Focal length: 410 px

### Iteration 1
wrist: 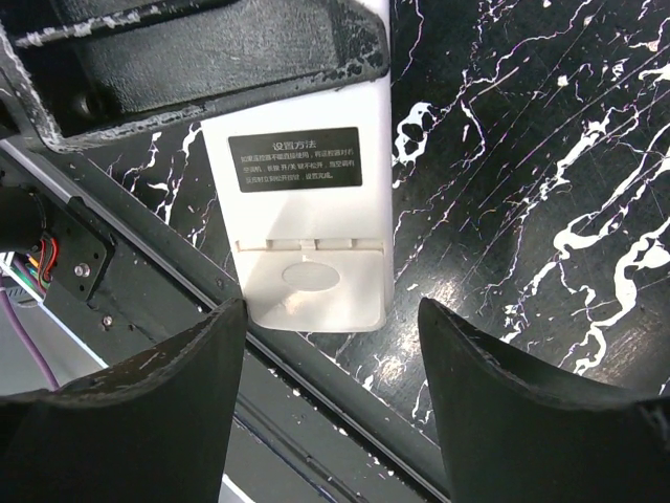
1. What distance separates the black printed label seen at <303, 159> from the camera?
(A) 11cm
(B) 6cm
A
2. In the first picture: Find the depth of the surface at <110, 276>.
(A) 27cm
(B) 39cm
B
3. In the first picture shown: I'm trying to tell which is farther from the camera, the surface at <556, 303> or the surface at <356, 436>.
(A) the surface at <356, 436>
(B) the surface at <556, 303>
A

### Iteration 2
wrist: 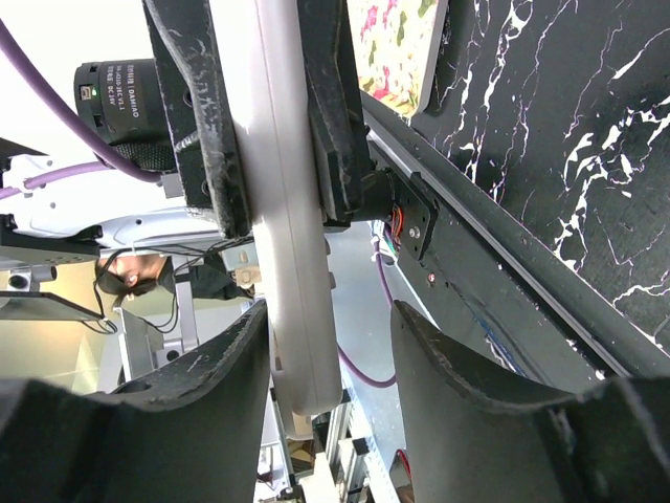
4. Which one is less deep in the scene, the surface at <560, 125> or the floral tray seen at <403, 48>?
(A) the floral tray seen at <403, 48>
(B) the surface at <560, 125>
B

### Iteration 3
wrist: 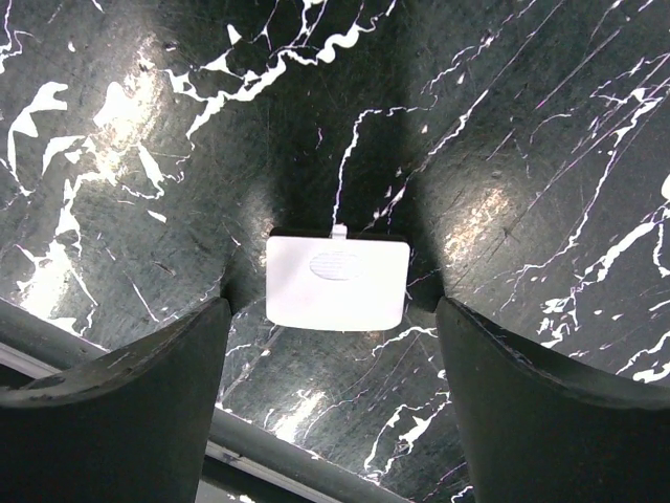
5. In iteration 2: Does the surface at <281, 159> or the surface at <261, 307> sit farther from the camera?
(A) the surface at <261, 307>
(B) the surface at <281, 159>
A
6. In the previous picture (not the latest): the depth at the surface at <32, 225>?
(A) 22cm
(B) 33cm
B
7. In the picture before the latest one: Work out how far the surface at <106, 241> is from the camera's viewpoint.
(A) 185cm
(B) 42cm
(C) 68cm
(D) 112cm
B
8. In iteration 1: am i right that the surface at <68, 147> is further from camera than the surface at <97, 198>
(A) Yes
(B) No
B
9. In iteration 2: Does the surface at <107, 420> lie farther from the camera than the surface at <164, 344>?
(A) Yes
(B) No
B
